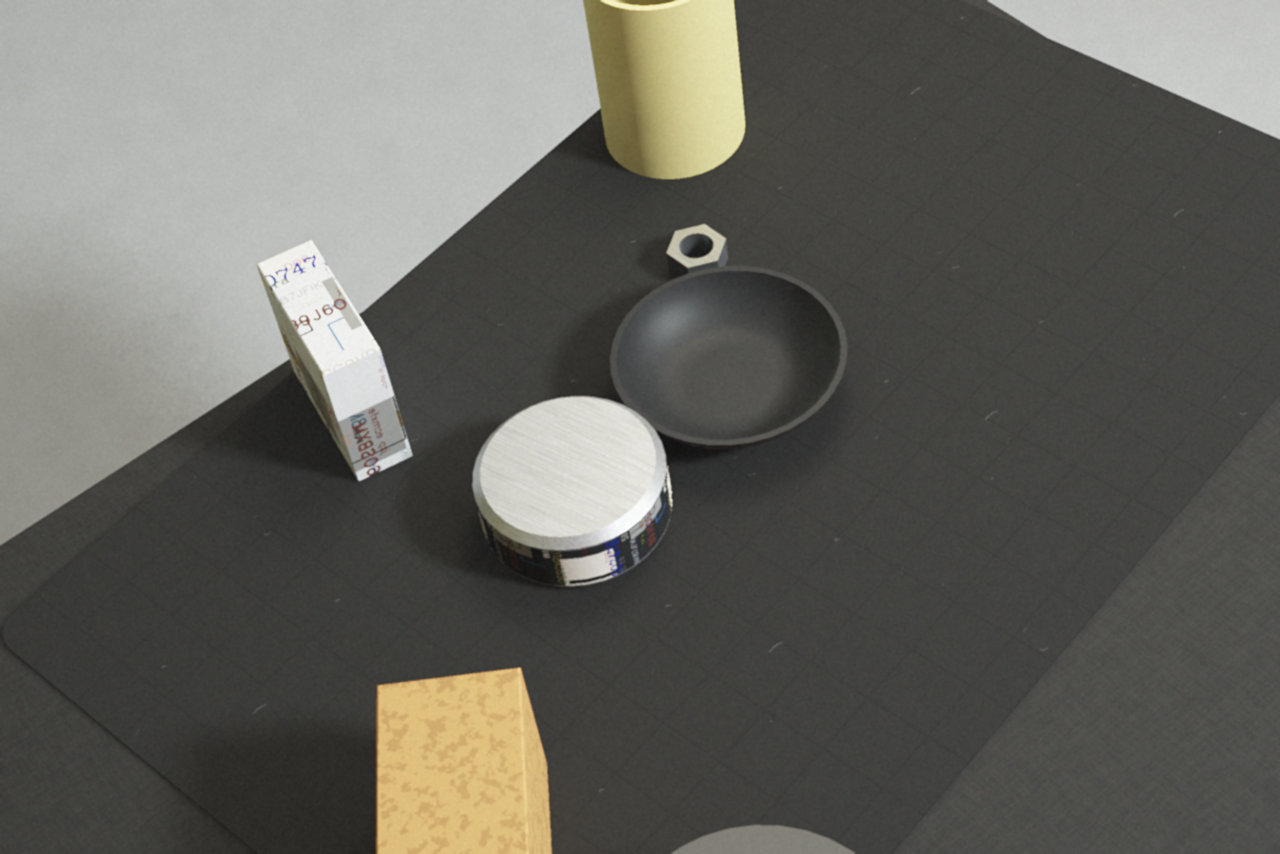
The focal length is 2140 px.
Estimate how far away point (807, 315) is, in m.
0.996
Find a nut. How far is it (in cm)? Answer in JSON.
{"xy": [693, 245], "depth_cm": 104.7}
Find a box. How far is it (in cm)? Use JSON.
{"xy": [335, 360], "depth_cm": 92.9}
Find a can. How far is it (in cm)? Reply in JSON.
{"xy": [573, 491], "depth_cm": 92.1}
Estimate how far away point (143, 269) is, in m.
2.115
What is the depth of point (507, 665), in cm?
91.0
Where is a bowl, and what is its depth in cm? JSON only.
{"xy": [729, 356], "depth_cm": 100.1}
